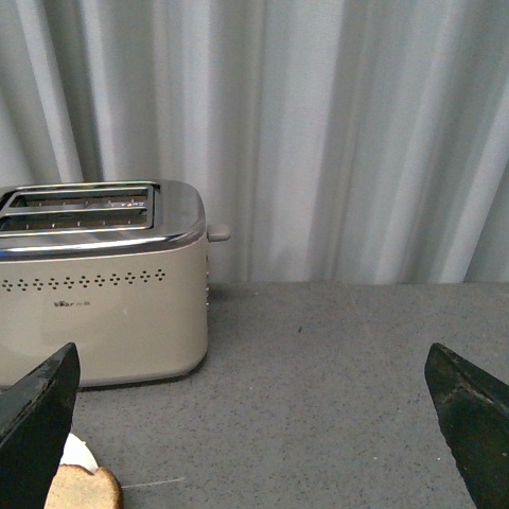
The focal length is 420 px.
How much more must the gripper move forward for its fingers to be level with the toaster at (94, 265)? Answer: 23.5 cm.
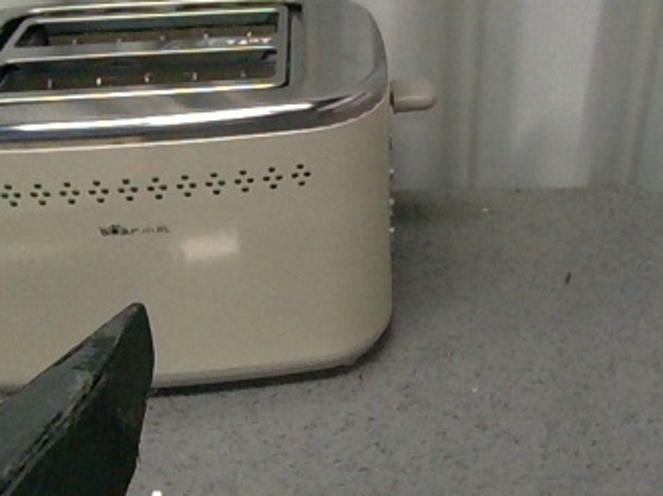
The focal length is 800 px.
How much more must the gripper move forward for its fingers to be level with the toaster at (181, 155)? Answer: 23.5 cm.
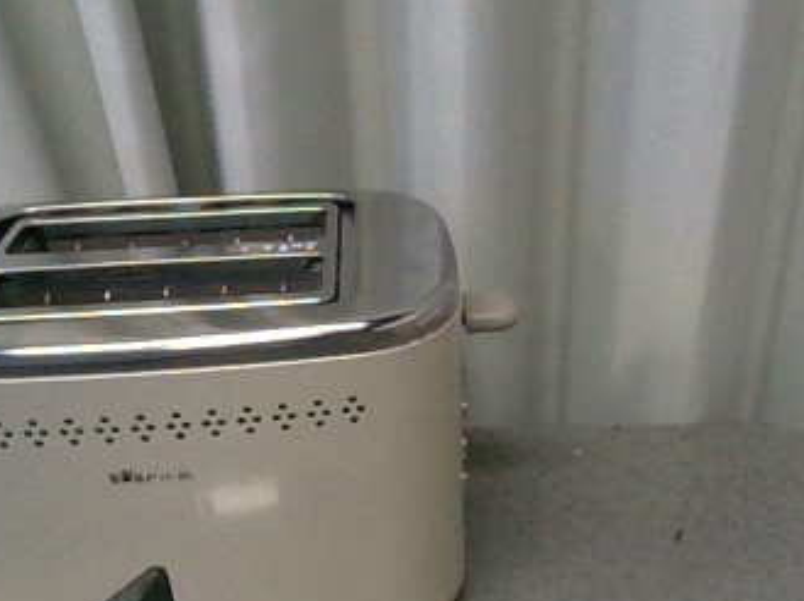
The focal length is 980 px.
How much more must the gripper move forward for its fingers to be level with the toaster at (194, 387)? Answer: 23.4 cm.
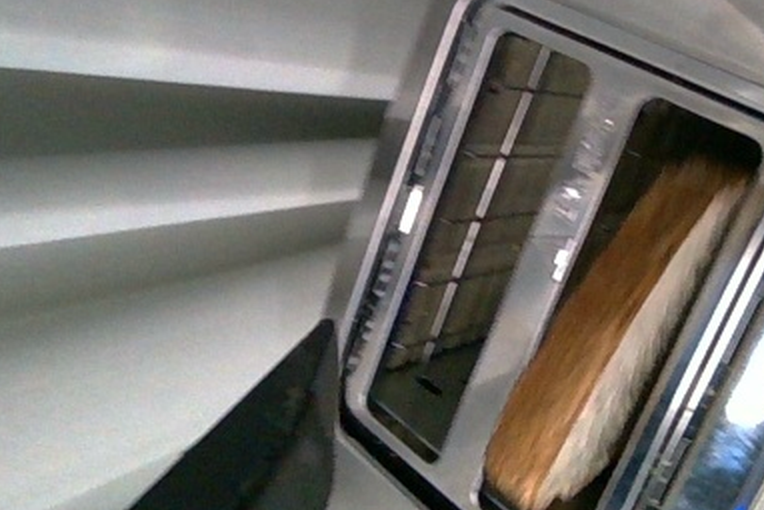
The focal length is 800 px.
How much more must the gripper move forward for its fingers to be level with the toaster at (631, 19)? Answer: 16.3 cm.
